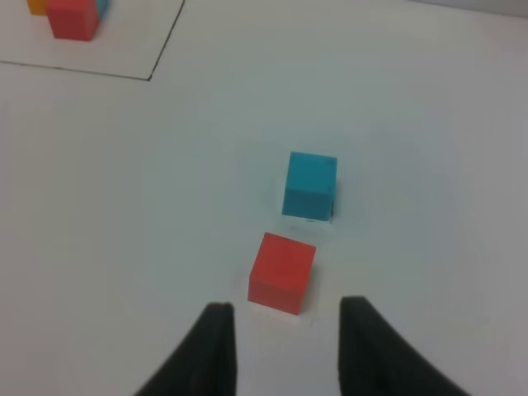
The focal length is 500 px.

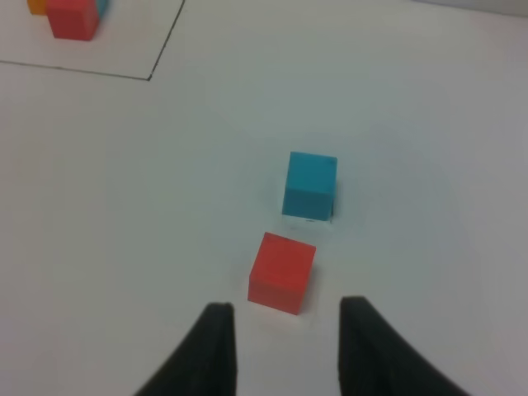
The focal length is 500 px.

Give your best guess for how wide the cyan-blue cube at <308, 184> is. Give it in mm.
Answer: 42 millimeters
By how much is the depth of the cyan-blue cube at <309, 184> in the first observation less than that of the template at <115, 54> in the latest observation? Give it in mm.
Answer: 141 millimeters
